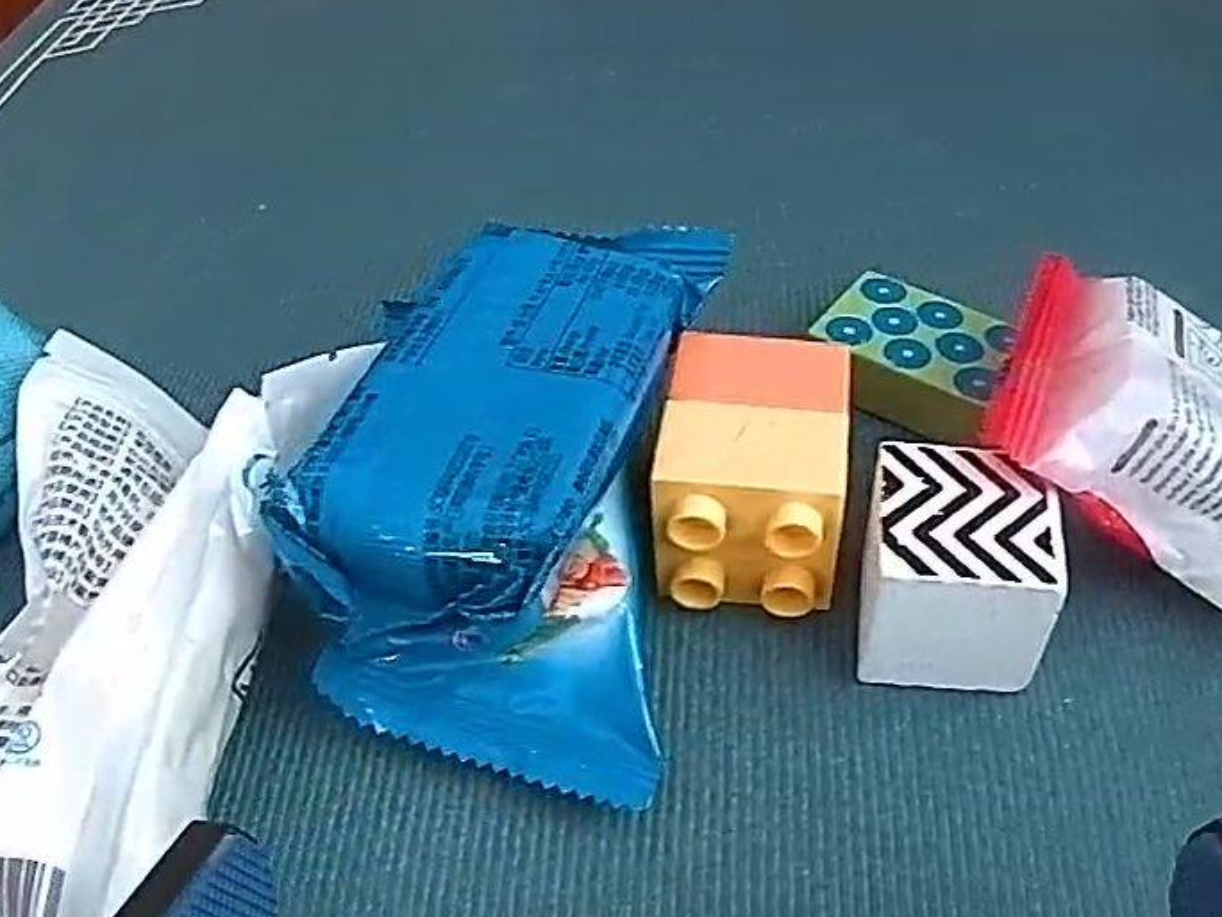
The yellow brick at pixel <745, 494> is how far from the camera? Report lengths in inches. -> About 7.0 in
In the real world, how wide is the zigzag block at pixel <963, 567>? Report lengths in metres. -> About 0.032 m
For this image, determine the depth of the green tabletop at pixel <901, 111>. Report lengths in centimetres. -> About 32.9 cm
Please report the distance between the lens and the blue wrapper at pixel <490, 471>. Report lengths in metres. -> About 0.158 m
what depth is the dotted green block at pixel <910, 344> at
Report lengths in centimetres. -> About 22.6 cm
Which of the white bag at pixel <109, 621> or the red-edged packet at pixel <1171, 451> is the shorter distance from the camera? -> The white bag
